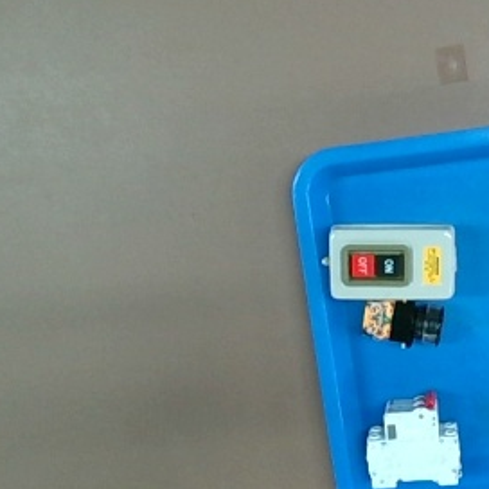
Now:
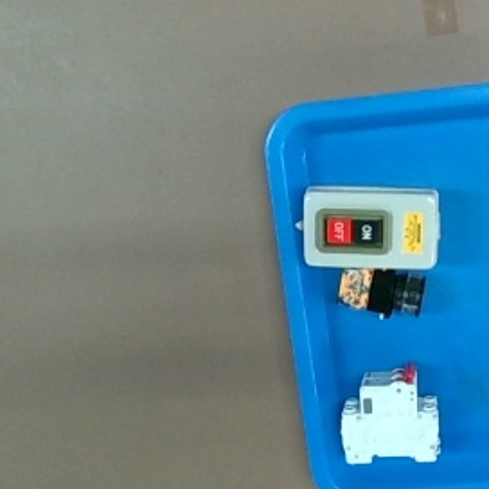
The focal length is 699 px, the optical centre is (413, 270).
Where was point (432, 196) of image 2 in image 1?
[449, 231]
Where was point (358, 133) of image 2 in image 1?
[378, 175]
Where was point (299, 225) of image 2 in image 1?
[325, 261]
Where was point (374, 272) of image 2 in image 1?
[396, 304]
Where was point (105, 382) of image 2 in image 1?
[140, 415]
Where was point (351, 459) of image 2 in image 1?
[377, 484]
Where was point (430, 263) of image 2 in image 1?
[448, 294]
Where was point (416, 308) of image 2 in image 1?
[435, 337]
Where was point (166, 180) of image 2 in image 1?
[199, 223]
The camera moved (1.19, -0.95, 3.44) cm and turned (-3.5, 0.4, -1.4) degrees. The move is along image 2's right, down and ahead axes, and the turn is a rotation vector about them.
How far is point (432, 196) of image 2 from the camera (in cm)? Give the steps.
In image 1: (449, 231)
Lens distortion: small
With the camera's turn undone = (449, 231) rotated by (3.5, -0.4, 1.4) degrees = (446, 189)
Parallax in x = 446 − 432 = 14 px
Pixels from centre = 446 − 413 = 33 px
Depth = (focal length × move right − pixels from centre × move ahead) / parallax = (699 × 1.19 − 33 × 3.44) / 14 = (831.81 − 113.52) / 14 = 718.29 / 14 = 51.3 cm
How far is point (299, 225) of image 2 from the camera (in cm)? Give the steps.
In image 1: (325, 261)
Lens distortion: small
With the camera's turn undone = (325, 261) rotated by (3.5, -0.4, 1.4) degrees = (321, 216)
Parallax in x = 321 − 299 = 22 px
Pixels from centre = 321 − 413 = -92 px
Depth = (focal length × move right − pixels from centre × move ahead) / parallax = (699 × 1.19 − (-92) × 3.44) / 22 = (831.81 − (-316.48)) / 22 = 1148.29 / 22 = 52.2 cm
